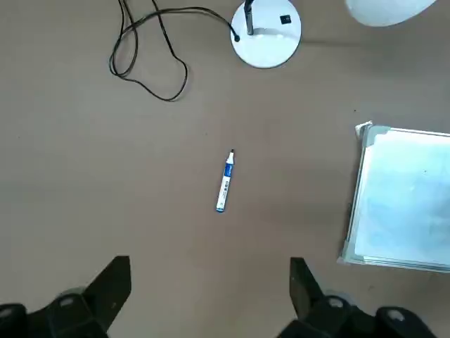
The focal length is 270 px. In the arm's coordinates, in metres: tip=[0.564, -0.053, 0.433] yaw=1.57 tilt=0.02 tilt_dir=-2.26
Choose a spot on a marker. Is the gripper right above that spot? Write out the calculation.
Marker: at (230, 162)
Spot straight below the gripper: (229, 174)
Gap right in the picture ≈ 0.002 m
Gap up in the picture ≈ 0.025 m
Picture right, in the arm's axes = (cos(yaw), sin(yaw)) = (cos(1.57), sin(1.57)) = (0.001, 1.000)
Picture up, in the arm's axes = (-sin(yaw), cos(yaw)) = (-1.000, 0.001)
Move = gap right * picture right + gap up * picture up = 0.002 * (0.001, 1.000) + 0.025 * (-1.000, 0.001) = (-0.025, 0.002) m
Goal = tip + move = (0.564, -0.053) + (-0.025, 0.002) = (0.539, -0.051) m
Length of the move = sqrt((-0.025)^2 + 0.002^2) = 0.025 m
Lined up (within 0.02 m)? 0.025 >= 0.02, so no
